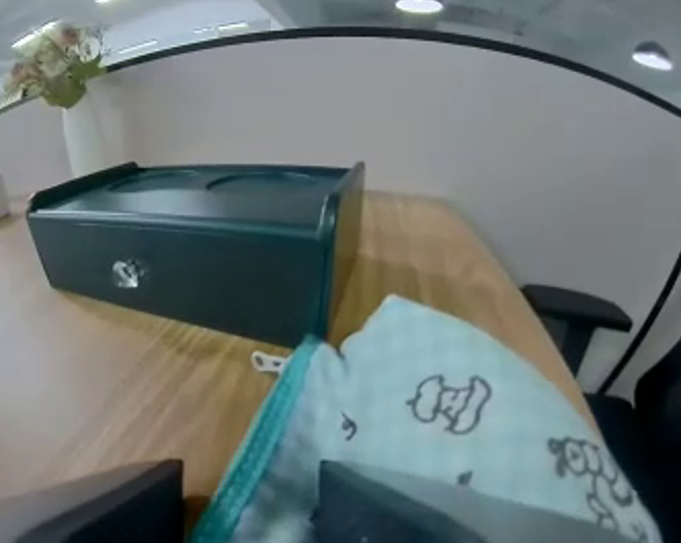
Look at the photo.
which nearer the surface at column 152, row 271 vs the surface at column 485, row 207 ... the surface at column 152, row 271
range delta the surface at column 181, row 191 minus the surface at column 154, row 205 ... 0.032 m
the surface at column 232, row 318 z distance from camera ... 0.162 m
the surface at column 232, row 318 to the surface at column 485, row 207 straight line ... 0.477 m
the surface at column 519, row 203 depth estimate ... 0.504 m
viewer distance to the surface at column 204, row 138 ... 0.486 m
